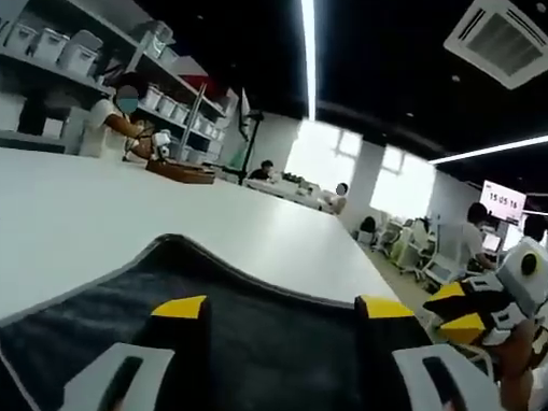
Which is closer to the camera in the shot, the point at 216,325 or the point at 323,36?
the point at 216,325

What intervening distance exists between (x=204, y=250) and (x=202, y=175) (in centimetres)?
91.8

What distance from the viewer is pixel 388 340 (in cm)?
6.4

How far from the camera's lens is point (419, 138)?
13.225 ft

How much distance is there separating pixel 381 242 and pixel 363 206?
0.934m

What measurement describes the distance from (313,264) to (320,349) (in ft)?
0.850

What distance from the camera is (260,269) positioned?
339 mm

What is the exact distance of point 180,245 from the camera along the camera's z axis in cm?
24.0

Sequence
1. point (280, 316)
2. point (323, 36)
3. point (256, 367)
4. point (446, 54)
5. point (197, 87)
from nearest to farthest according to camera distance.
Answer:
point (256, 367)
point (280, 316)
point (446, 54)
point (323, 36)
point (197, 87)

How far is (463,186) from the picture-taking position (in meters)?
4.570

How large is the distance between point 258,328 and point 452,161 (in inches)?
234.76

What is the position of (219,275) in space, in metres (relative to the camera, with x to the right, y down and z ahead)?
(-0.062, 0.079, 0.241)

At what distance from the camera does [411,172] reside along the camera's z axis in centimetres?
477.2

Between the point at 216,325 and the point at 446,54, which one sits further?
the point at 446,54

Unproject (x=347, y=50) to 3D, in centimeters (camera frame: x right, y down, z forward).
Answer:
(92.2, -197.6, 229.7)

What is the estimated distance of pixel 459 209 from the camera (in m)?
4.577

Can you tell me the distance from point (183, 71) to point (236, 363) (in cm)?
408.3

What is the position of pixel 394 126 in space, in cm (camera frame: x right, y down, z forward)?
(248.4, -162.2, 402.6)

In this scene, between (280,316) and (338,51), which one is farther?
(338,51)

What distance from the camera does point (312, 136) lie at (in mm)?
4920

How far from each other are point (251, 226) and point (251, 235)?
0.254 feet

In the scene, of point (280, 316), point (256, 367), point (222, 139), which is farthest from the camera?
point (222, 139)

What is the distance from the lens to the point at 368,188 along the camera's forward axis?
4.874 meters
